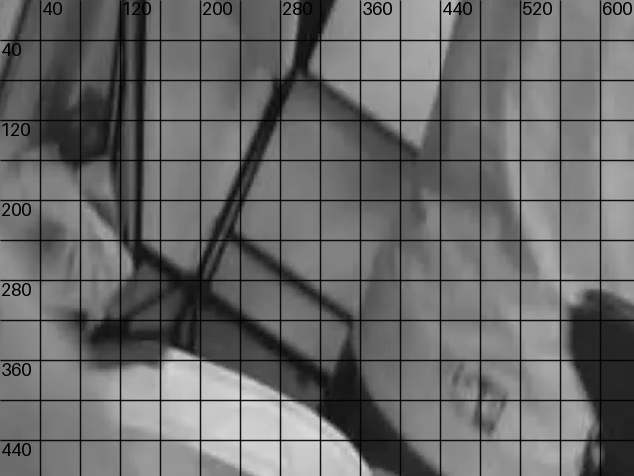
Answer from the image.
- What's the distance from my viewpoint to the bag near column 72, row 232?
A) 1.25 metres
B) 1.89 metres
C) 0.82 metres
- B) 1.89 metres
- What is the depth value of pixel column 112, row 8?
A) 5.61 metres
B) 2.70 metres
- B) 2.70 metres
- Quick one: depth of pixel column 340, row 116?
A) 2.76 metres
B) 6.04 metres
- A) 2.76 metres
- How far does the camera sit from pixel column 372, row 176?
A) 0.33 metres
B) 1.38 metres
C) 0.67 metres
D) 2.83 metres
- D) 2.83 metres
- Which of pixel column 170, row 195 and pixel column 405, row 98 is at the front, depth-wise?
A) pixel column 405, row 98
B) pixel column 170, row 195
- A) pixel column 405, row 98
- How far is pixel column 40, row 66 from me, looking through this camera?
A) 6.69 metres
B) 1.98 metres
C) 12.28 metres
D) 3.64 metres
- B) 1.98 metres
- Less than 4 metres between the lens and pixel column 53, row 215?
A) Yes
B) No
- A) Yes
